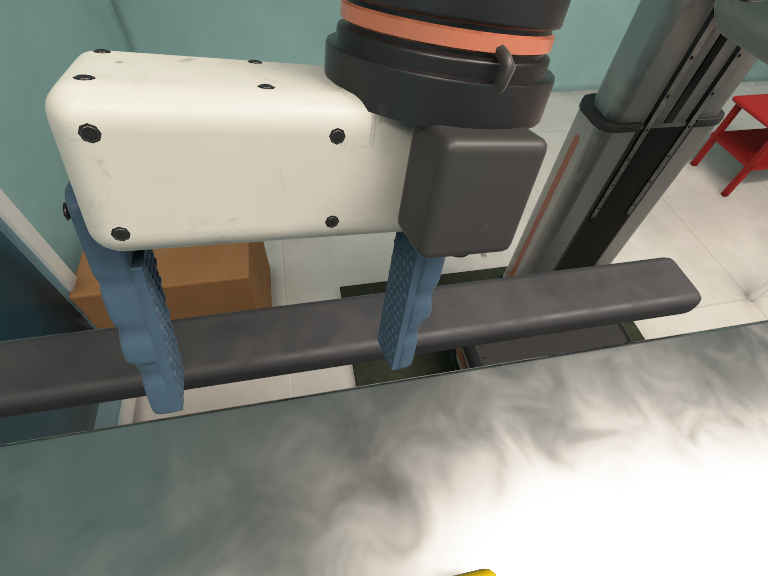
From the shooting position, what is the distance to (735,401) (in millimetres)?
355

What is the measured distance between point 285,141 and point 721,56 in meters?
0.827

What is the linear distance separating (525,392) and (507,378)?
18 millimetres

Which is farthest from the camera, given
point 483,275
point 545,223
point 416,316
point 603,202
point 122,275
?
point 483,275

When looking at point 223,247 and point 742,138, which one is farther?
point 742,138

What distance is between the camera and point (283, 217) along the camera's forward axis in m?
0.120

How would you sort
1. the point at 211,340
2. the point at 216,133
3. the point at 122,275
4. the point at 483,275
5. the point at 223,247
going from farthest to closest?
the point at 483,275 → the point at 223,247 → the point at 211,340 → the point at 122,275 → the point at 216,133

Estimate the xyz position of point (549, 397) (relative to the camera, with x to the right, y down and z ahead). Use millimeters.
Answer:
(138, 92, 348)

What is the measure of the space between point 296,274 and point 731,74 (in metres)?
1.324

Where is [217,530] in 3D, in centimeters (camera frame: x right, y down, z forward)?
(-11.1, 16.2, 27.8)

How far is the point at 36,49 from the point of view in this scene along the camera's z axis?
1213mm

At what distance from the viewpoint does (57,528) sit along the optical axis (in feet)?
0.897

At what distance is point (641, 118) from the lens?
2.318ft

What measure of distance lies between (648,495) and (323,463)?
0.240 meters

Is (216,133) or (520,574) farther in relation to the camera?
(520,574)

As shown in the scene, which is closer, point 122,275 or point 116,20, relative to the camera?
point 122,275

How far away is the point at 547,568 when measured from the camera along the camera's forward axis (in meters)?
0.275

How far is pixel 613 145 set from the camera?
0.737 metres

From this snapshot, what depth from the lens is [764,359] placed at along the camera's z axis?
1.254ft

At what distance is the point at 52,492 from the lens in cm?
28.6

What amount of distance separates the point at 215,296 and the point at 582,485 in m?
0.988

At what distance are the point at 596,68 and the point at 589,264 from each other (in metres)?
2.071

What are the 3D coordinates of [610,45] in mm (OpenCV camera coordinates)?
(1304, -1396, 2396)
